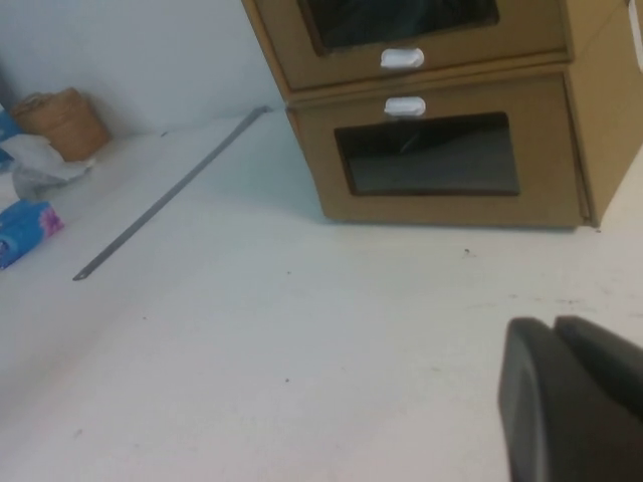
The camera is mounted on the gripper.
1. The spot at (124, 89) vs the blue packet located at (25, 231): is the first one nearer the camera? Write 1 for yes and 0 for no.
0
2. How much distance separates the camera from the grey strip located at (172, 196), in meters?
0.958 m
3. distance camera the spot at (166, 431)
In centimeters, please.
47.6 cm
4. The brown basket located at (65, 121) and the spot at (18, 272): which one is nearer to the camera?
the spot at (18, 272)
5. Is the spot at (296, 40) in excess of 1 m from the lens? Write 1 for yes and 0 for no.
0
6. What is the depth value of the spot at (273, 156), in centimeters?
96.4 cm
